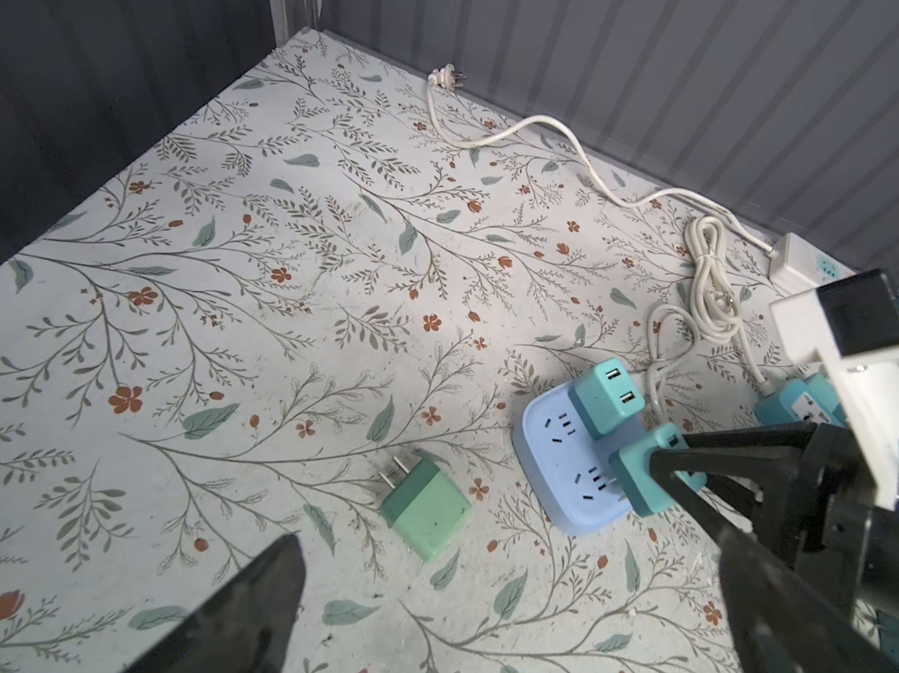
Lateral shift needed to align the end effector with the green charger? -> left: 5.0 centimeters
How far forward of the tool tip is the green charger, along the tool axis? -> around 12.5 centimeters
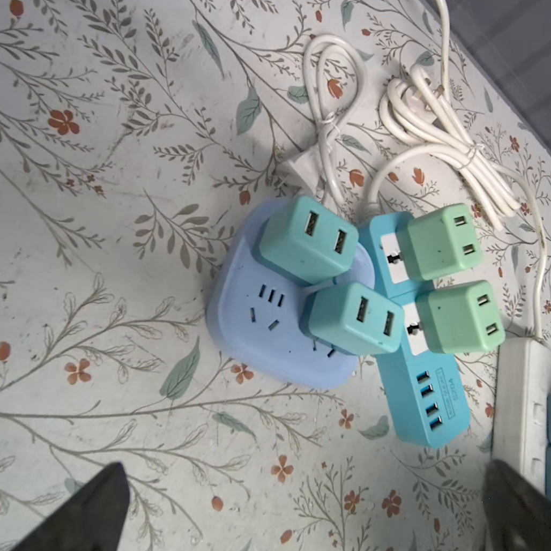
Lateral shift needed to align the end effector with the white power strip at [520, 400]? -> right: 18.9 centimeters
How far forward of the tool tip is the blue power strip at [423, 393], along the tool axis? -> around 13.3 centimeters
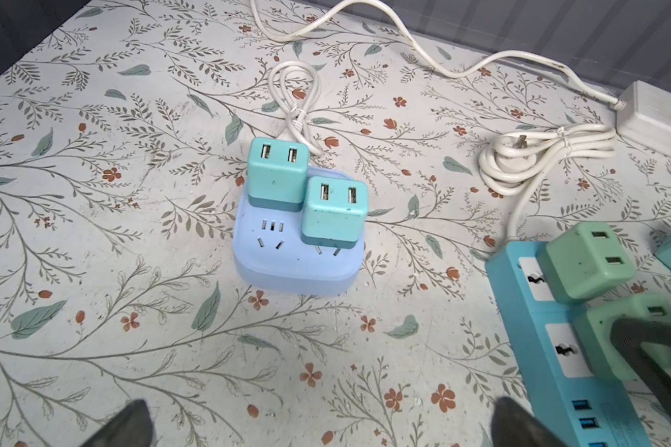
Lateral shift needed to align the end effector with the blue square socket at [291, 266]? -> left: 1.8 centimeters
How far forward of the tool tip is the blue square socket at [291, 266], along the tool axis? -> around 14.0 centimeters
